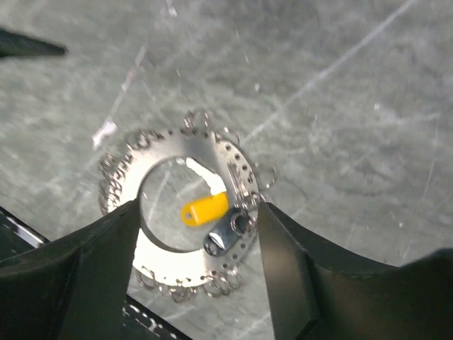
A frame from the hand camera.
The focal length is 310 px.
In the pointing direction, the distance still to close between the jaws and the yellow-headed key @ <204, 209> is 0.06 m.
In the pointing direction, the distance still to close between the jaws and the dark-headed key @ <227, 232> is 0.05 m.
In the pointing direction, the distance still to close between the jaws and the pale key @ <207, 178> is 0.09 m.
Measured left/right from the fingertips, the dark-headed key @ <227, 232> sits 0.02 m to the right.
